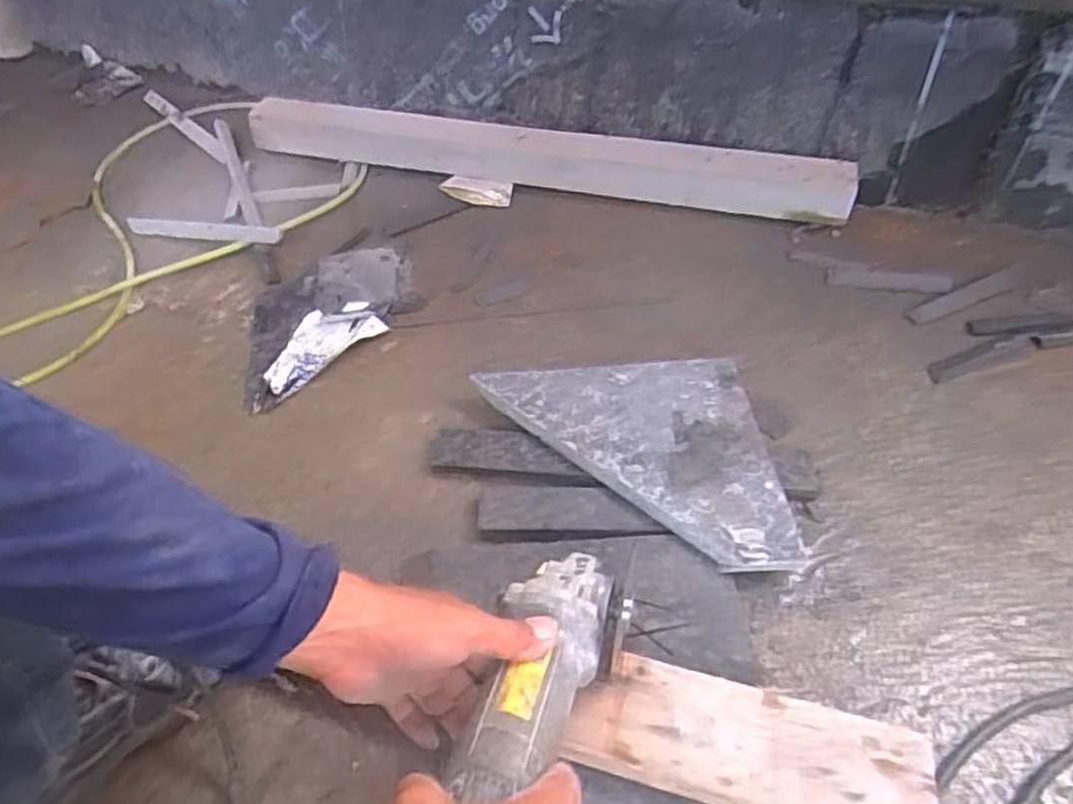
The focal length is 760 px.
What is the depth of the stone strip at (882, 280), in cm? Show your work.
Endpoints: (825, 276), (953, 286)
Physical span ~ 15.0 cm
Span in the image = sqrt((953 - 825)**2 + (286 - 276)**2) = 128 px
Distance = focal length * physical span / span in the image = 760 * 15.0 / 128 = 89.1 cm
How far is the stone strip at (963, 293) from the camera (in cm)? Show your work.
Endpoints: (908, 320), (1019, 273)
Physical span ~ 13.8 cm
Span in the image = sqrt((1019 - 908)**2 + (320 - 273)**2) = 121 px
Distance = focal length * physical span / span in the image = 760 * 13.8 / 121 = 86.7 cm
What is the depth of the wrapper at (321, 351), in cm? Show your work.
Endpoints: (263, 380), (372, 307)
Physical span ~ 15.3 cm
Span in the image = sqrt((372 - 263)**2 + (380 - 307)**2) = 131 px
Distance = focal length * physical span / span in the image = 760 * 15.3 / 131 = 88.8 cm
